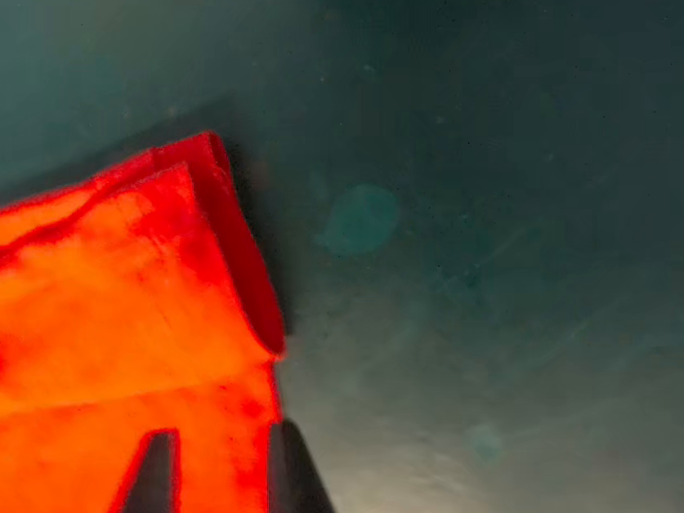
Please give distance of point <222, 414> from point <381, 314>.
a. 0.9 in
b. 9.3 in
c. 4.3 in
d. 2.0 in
d. 2.0 in
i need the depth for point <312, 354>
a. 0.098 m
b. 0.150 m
b. 0.150 m
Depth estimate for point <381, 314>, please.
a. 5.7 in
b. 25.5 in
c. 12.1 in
a. 5.7 in
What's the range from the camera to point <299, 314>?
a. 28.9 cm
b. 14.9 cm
b. 14.9 cm
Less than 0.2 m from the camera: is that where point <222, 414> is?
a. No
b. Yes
b. Yes
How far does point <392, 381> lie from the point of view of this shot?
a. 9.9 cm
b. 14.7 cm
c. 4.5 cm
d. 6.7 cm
b. 14.7 cm
